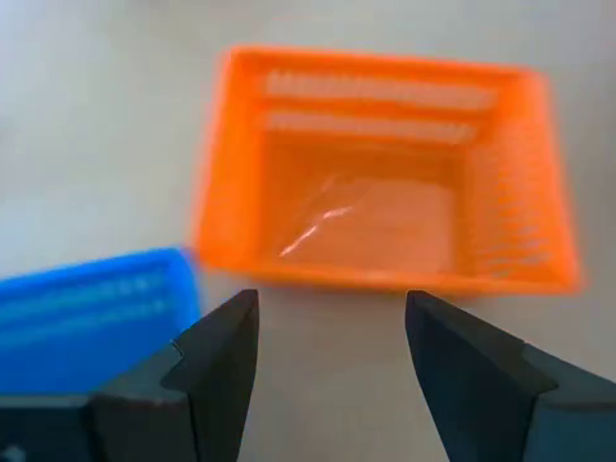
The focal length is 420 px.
Q: Depth estimate for the spot at (587, 273), please. Tell me briefly.
A: 23 cm from the camera.
Q: What's the 3D distance the spot at (145, 146) to the spot at (478, 415)? Tell me briefly.
A: Just about 23 cm.
Q: Calculate the distance from the spot at (27, 358) to the spot at (31, 95). Tell me briefly.
A: Approximately 17 cm.
Q: Check which of the spot at (145, 146) and the spot at (562, 354) is farther from the camera. Tell me briefly.
A: It's the spot at (145, 146).
